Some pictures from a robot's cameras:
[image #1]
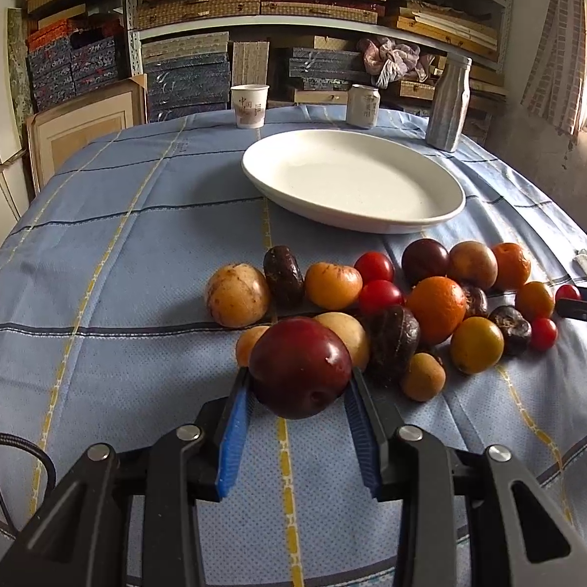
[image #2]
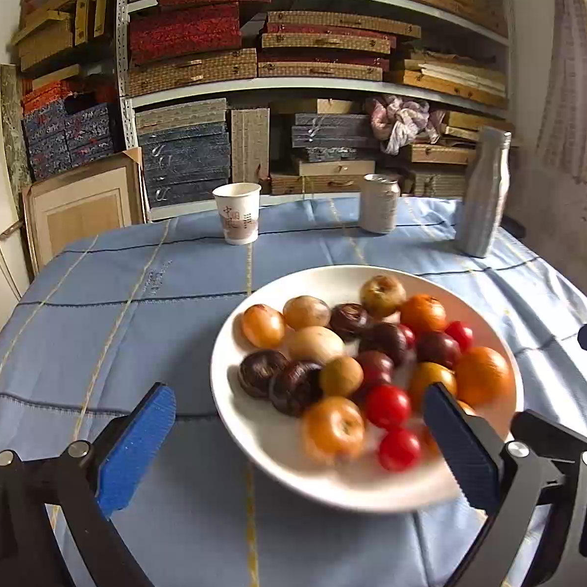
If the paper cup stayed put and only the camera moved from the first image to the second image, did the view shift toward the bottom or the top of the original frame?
the top

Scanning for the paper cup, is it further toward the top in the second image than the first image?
no

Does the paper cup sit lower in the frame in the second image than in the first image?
yes

